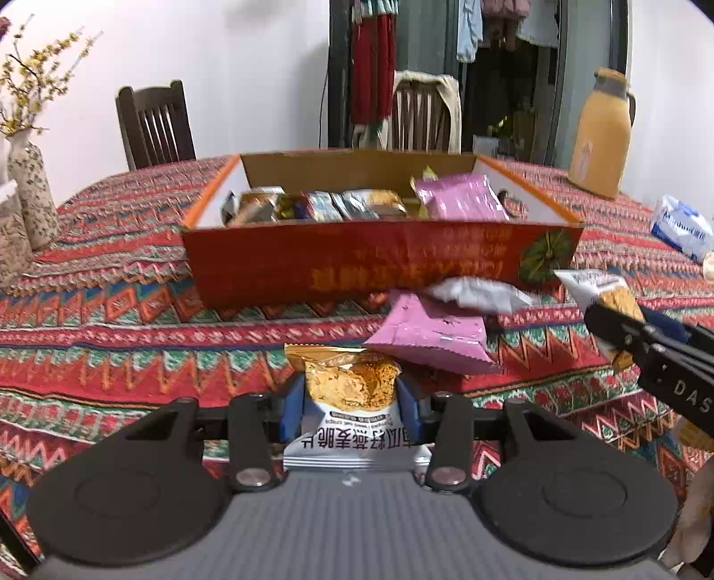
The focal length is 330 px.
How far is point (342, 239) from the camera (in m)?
0.216
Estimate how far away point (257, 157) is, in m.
0.380
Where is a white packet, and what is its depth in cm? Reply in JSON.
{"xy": [482, 294], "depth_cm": 21.0}
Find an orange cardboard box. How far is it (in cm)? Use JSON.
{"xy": [357, 263], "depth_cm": 23.1}
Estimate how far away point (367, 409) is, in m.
0.128
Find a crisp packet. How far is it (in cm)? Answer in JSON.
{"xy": [353, 392], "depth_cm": 13.5}
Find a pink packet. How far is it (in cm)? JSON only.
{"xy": [462, 198], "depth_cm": 27.1}
